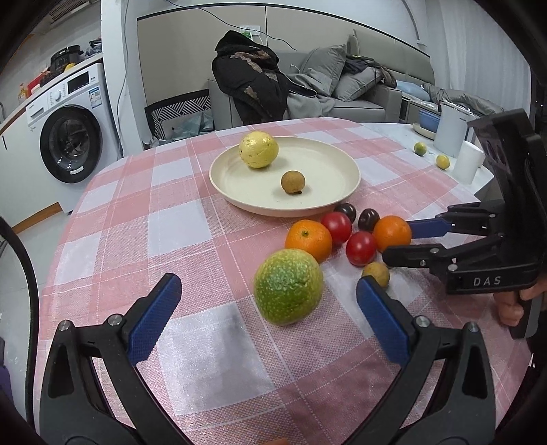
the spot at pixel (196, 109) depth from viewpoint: 1497 millimeters
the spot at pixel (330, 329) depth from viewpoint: 136 millimeters
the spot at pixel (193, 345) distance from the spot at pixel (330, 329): 103 millimeters
